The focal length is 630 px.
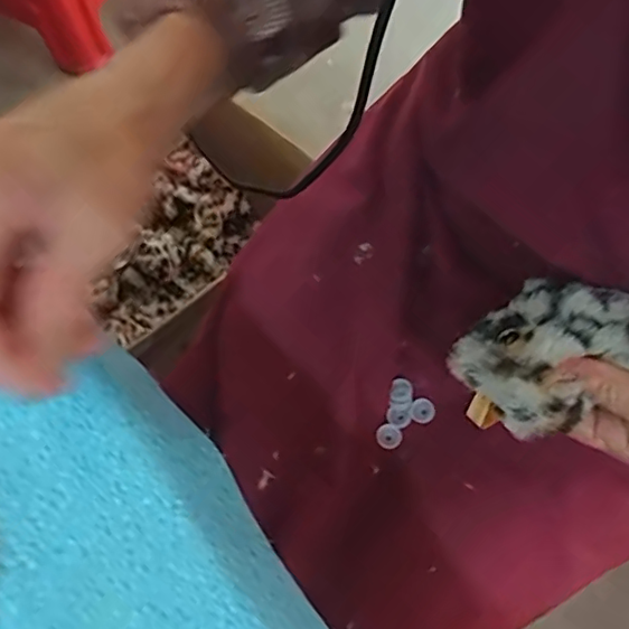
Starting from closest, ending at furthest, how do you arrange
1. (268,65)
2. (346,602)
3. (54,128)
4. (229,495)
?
(54,128) < (229,495) < (268,65) < (346,602)

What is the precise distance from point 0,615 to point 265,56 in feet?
0.934

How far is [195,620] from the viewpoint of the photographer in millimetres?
237

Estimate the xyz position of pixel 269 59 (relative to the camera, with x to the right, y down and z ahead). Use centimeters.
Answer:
(-2.4, -13.7, 34.0)

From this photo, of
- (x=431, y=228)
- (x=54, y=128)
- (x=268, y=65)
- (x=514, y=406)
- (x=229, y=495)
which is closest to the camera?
(x=54, y=128)

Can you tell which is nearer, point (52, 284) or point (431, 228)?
point (52, 284)

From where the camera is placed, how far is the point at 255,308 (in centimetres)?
44.3

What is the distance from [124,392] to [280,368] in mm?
164

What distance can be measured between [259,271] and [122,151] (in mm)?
229

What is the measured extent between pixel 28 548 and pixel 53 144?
0.154 metres

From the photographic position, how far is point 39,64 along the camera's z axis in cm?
126.4

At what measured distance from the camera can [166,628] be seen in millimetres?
236

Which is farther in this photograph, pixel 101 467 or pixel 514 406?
pixel 514 406

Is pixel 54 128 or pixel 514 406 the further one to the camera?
pixel 514 406

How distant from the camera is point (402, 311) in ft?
1.419

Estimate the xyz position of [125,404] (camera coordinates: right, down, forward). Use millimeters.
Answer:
(-82, 39, 274)

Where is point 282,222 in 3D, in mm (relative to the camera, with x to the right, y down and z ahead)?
(-23, -67, 456)

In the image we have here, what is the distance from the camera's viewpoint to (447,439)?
0.424 m

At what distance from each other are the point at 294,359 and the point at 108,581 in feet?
0.701

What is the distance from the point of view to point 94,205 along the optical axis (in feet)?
0.727

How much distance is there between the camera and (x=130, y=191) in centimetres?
22.9

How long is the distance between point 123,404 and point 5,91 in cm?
118.9

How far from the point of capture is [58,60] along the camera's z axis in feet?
4.217
